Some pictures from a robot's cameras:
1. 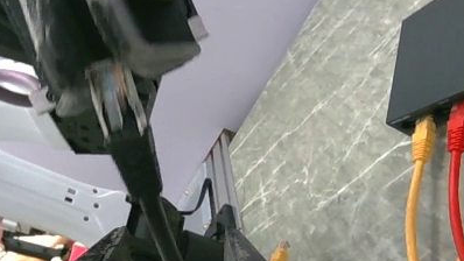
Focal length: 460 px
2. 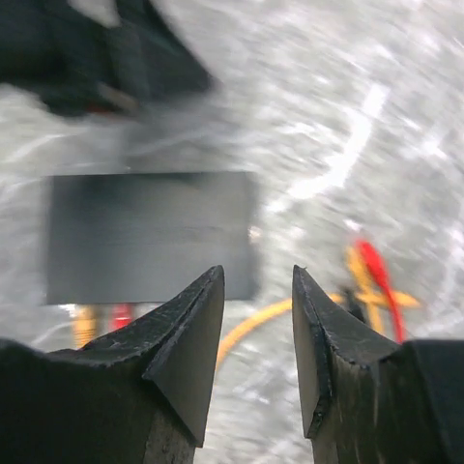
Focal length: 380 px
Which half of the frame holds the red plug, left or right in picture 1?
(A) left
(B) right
(B) right
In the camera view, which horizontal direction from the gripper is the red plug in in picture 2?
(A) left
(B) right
(B) right
